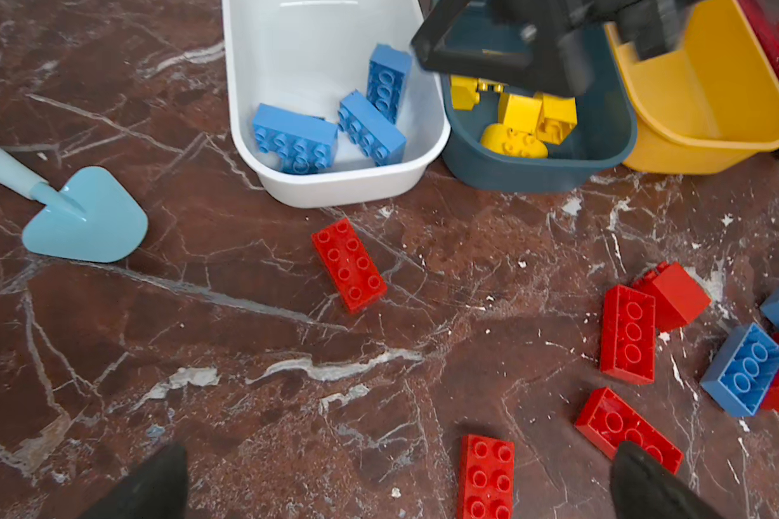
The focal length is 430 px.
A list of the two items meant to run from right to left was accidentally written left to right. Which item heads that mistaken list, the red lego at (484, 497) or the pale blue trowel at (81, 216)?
The pale blue trowel.
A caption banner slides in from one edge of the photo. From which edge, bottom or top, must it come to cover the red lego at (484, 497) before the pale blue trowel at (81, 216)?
Bottom.
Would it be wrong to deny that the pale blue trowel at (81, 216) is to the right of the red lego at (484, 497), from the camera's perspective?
No.
